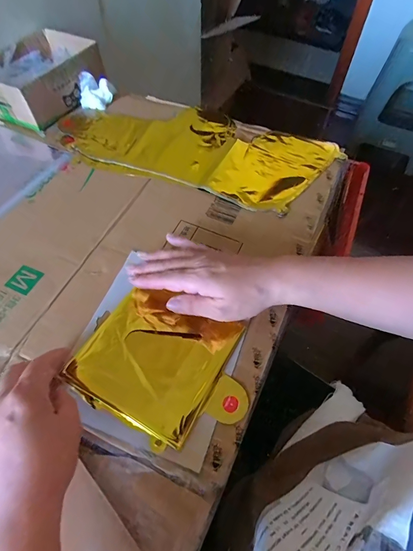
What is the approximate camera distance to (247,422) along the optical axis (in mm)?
320

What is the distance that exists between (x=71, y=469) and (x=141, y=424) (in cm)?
7.7

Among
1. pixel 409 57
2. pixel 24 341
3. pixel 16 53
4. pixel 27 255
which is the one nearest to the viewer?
pixel 24 341

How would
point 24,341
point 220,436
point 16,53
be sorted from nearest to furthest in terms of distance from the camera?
point 220,436
point 24,341
point 16,53

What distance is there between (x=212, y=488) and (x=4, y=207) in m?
0.440

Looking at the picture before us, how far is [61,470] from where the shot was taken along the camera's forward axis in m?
0.235

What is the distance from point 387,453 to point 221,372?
6.52 inches

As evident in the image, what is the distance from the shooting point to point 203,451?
0.996ft

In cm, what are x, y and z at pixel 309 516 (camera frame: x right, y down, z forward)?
(9.3, 21.9, 30.3)

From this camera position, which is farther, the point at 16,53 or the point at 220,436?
the point at 16,53

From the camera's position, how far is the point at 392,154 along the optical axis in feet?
6.273

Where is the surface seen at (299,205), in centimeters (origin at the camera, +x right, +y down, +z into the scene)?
(13.2, -9.9, 47.2)

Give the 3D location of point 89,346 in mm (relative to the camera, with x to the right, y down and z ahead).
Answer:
(-121, 74, 344)

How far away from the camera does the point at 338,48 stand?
1868 mm

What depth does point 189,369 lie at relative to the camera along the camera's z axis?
33.8 cm

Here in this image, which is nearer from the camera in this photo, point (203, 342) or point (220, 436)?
point (220, 436)

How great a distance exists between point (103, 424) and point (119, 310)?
0.382 feet

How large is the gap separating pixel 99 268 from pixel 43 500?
24.5 cm

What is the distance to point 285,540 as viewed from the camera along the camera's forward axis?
0.951 feet

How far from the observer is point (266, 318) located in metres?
0.379

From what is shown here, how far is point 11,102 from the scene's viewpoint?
1.724 feet

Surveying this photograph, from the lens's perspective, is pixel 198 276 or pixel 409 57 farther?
pixel 409 57

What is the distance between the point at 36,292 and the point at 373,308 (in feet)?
1.207
